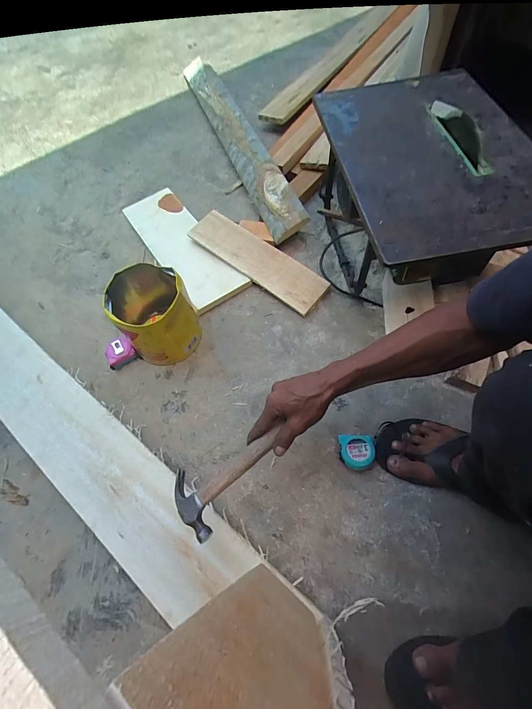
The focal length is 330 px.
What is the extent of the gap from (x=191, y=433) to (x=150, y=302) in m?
0.303

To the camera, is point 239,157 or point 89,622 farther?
point 239,157

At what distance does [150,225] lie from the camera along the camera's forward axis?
0.873m

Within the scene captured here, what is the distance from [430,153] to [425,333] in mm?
368

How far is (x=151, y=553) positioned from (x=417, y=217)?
677 millimetres

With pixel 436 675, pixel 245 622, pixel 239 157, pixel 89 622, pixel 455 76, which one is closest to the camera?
pixel 245 622

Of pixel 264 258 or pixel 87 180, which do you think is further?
pixel 87 180

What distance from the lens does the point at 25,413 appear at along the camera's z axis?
2.141 ft

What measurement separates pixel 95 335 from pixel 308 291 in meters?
0.497

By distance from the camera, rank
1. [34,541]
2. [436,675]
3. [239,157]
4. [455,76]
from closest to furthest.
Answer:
1. [436,675]
2. [34,541]
3. [455,76]
4. [239,157]

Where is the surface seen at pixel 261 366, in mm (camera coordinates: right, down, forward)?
(-9, 26, 684)

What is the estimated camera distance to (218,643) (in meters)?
0.179

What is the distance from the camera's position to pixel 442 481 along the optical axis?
1.722ft

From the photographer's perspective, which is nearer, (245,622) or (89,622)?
(245,622)

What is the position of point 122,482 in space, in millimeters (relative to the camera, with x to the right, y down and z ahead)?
(-253, 227, 577)

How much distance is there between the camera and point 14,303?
80.2 cm

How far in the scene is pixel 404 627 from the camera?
18.46 inches

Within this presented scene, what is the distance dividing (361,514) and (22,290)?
0.920m

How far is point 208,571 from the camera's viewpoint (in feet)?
1.645

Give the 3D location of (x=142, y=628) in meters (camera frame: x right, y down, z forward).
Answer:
(-0.188, 0.416, 0.496)

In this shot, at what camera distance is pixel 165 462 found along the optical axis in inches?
23.86

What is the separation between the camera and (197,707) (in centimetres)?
12.6

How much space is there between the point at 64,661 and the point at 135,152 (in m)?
1.262
